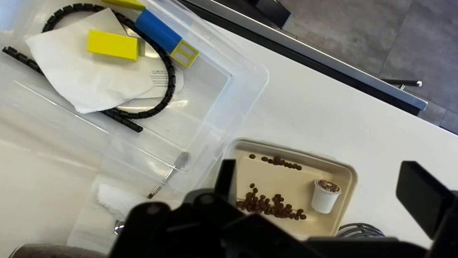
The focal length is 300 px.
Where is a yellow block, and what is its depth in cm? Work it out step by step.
Location: (107, 43)
Opposite edges: (111, 55), (115, 34)
Size in pixels = sqrt((115 - 111)^2 + (55 - 34)^2) = 21 px
True size: about 2.9 cm
Distance from the camera = focal length * true size / size in pixels = 300 * 2.9 / 21 = 41.4 cm
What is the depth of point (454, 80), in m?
1.583
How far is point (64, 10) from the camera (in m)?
0.408
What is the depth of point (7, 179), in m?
0.454
